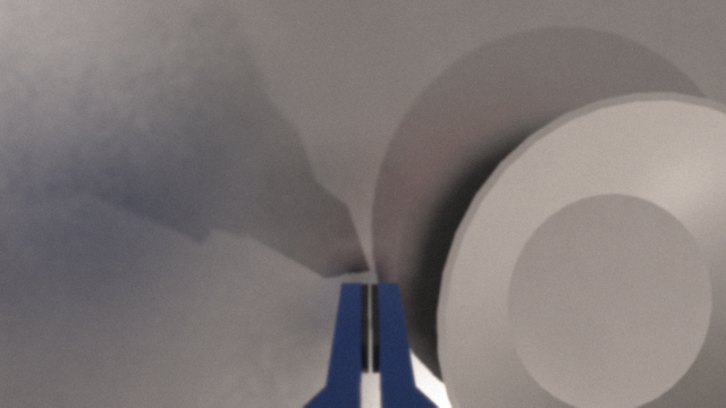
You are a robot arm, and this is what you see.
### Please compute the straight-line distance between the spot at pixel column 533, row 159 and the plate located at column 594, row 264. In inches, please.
2.3 inches

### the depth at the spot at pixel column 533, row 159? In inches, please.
4.4 inches

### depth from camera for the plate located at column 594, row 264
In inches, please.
5.1 inches

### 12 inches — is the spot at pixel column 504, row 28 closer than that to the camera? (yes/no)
yes

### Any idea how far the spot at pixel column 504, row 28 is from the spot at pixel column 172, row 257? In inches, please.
6.4 inches

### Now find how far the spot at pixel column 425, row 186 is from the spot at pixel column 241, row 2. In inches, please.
4.0 inches

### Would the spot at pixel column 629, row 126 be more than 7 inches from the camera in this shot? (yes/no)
no

